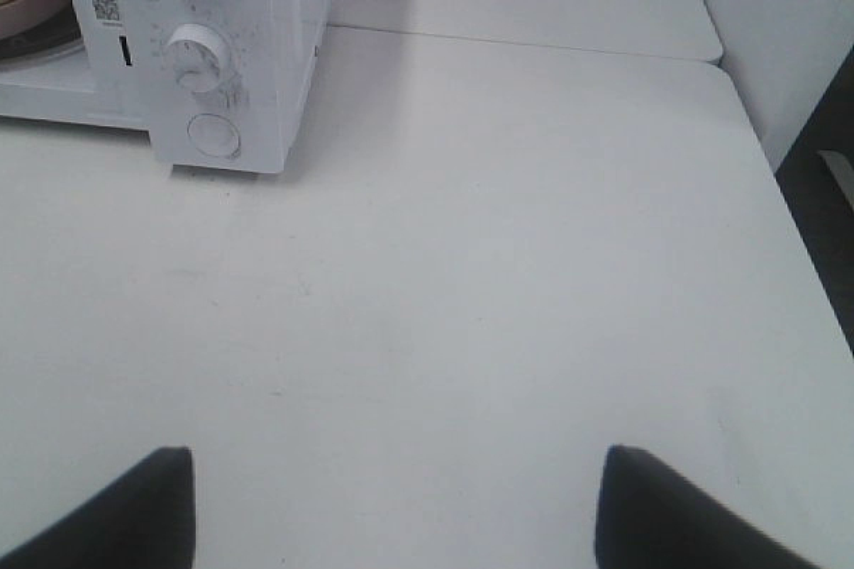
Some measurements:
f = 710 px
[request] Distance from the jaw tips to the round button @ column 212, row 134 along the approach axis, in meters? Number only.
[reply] 0.406
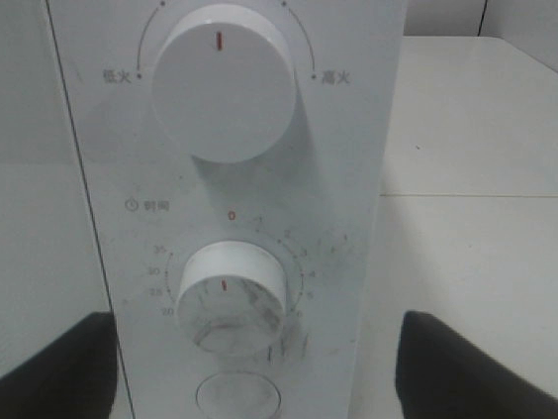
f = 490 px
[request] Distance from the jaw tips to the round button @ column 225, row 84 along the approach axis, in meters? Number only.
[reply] 0.023
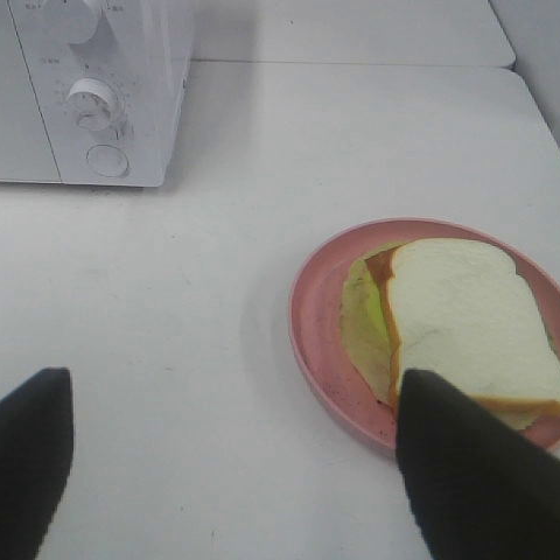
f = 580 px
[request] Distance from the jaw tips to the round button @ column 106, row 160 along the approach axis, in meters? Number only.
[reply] 0.407
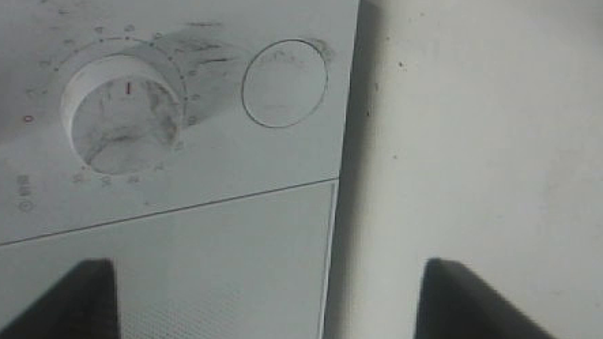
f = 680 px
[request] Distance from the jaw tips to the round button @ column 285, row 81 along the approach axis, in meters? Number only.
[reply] 0.143
